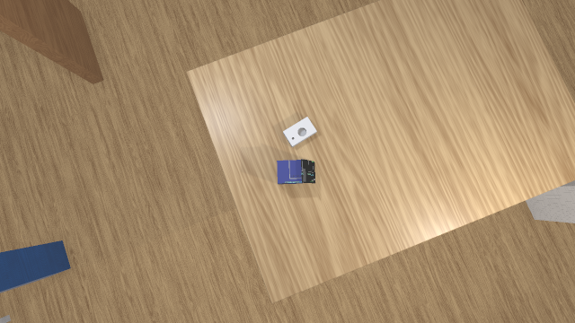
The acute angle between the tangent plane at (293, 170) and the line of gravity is 90°.
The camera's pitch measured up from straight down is 7°.
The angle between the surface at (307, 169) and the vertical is 29°.
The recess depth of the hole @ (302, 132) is 1.5 centimetres.
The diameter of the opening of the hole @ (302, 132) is 2.6 centimetres.
